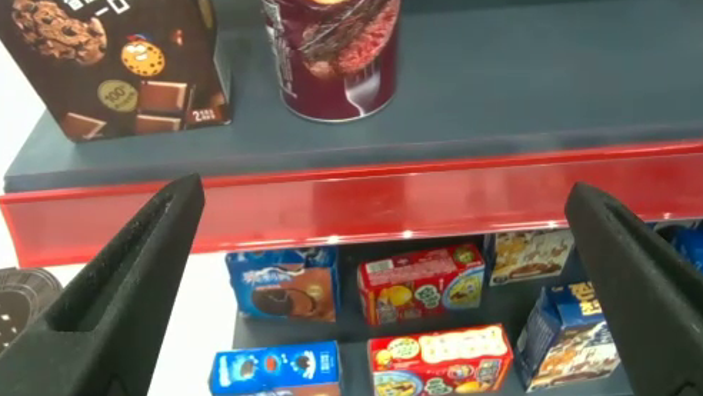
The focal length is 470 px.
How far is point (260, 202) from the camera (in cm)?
23.7
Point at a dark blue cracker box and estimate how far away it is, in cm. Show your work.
Location: (276, 382)
Edge pixels: (211, 390), (339, 377)
Size in the image = sqrt((339 - 211)**2 + (390 - 377)**2) = 129 px
Real size ~ 13.6 cm
Depth = focal length * real size / size in the image = 470 * 13.6 / 129 = 49.6 cm
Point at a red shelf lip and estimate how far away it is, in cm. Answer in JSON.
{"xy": [687, 179], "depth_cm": 23.6}
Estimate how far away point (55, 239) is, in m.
0.241
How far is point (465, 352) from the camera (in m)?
0.508
